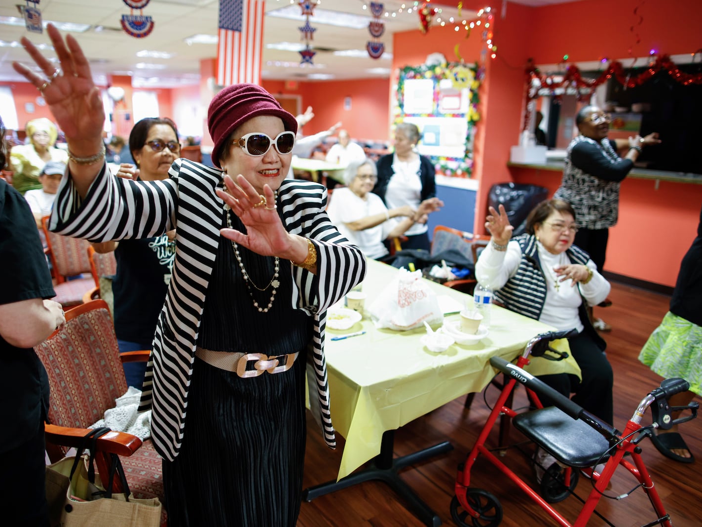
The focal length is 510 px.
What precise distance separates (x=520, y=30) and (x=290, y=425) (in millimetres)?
6224

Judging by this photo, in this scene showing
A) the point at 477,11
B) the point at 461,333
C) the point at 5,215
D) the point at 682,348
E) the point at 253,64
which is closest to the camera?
the point at 5,215

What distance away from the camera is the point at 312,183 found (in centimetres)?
126

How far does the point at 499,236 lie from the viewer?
239 cm

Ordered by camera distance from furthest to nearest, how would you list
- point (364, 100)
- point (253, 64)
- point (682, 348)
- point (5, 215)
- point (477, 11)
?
point (364, 100), point (477, 11), point (253, 64), point (682, 348), point (5, 215)

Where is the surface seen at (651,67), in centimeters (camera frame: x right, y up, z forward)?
(298, 195, 511)

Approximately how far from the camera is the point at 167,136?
216 centimetres

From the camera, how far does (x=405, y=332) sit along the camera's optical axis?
86.8 inches

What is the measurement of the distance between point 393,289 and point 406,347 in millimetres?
279

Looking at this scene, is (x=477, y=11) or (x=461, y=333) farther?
(x=477, y=11)

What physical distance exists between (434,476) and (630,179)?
4498 millimetres

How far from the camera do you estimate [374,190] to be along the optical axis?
4.21m

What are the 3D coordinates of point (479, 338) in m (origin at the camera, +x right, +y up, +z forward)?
(0.53, -0.31, 2.11)

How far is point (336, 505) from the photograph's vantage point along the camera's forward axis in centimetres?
224

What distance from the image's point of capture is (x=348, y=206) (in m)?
3.54

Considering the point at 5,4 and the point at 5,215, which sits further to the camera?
the point at 5,4

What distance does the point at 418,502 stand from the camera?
7.25ft

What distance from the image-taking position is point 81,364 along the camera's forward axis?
1.77 meters

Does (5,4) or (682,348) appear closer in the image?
(682,348)

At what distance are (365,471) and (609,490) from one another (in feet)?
3.77

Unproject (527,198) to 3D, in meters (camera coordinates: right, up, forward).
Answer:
(2.10, 0.78, 6.08)

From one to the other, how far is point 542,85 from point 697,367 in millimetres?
4551

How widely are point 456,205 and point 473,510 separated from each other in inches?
197
